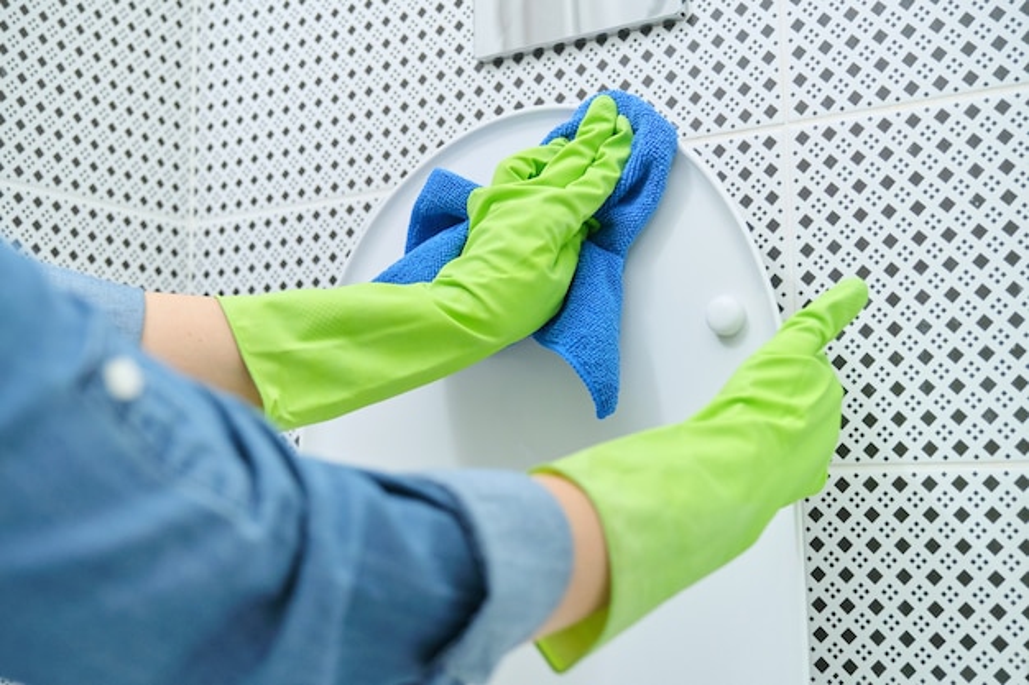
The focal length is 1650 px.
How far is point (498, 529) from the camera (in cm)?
76.5
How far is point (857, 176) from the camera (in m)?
1.198
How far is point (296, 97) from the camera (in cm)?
148.9
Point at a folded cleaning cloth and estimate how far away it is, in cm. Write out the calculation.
Position in the image: (595, 258)
Edges: (378, 281), (661, 193)
Size in the image = sqrt((661 - 378)**2 + (281 - 193)**2) = 296 px
Real size ~ 21.6 cm
Depth = focal length * real size / size in the image = 1650 * 21.6 / 296 = 120.4 cm
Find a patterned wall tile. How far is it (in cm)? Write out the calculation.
Position in the image: (924, 275)
Edges: (908, 110), (944, 459)
Size in the image = sqrt((944 - 908)**2 + (459 - 110)**2) = 351 px
Real size ~ 24.8 cm
Depth = focal length * real size / size in the image = 1650 * 24.8 / 351 = 116.6 cm
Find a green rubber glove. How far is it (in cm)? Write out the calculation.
Position in the image: (446, 309)
Edges: (262, 401), (630, 145)
Size in the image = sqrt((630 - 262)**2 + (401 - 145)**2) = 448 px
Real size ~ 31.0 cm
Depth = focal length * real size / size in the image = 1650 * 31.0 / 448 = 114.2 cm
